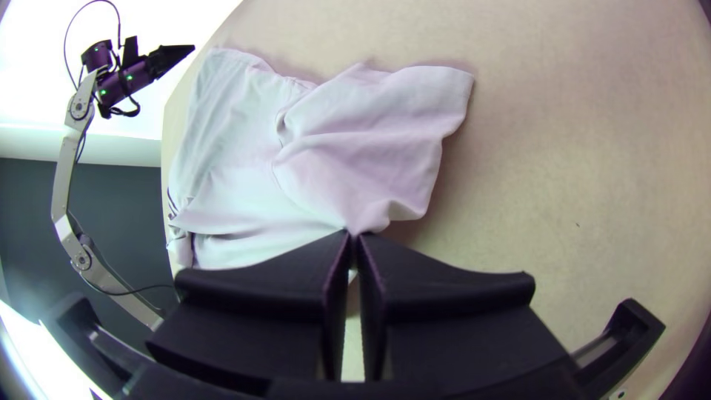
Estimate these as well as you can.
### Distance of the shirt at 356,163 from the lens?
17.1 cm

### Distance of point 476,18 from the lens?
15.7 cm

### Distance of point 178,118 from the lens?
54.7 cm

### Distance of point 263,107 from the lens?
27.3 cm

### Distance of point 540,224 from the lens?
13.2 cm

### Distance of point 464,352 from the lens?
3.0 cm

